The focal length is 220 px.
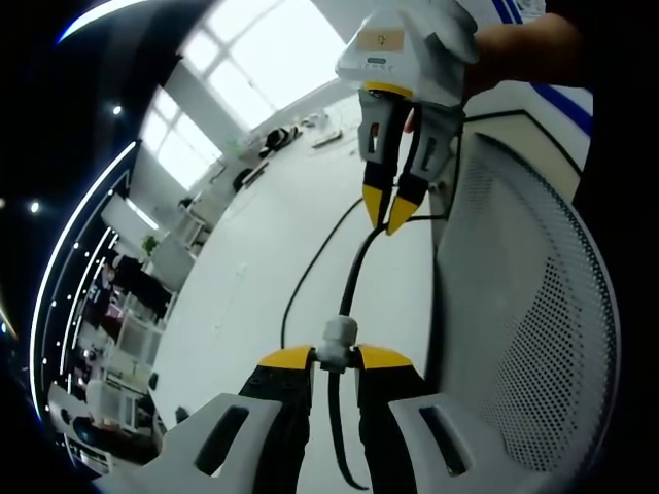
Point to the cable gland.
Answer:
(338, 338)

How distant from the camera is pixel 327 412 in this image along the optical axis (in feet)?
0.906

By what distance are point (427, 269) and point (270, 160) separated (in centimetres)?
135.6

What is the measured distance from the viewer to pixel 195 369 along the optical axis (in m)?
0.506

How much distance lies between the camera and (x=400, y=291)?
34.7 centimetres

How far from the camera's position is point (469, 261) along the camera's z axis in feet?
0.730

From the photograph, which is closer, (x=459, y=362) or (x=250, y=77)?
(x=459, y=362)

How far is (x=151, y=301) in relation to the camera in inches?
75.21

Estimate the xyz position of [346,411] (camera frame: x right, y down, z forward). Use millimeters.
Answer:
(19, 249, 265)

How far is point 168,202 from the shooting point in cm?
356.6

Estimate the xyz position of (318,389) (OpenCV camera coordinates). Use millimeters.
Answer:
(-25, 238, 310)

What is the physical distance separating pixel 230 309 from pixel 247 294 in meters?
0.086

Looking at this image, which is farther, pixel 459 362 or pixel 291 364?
pixel 459 362

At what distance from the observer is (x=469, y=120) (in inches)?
65.93

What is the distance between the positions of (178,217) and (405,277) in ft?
11.124

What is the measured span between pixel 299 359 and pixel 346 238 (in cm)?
41.1

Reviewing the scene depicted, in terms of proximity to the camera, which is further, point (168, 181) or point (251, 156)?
point (168, 181)

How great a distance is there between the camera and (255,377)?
3.05 inches
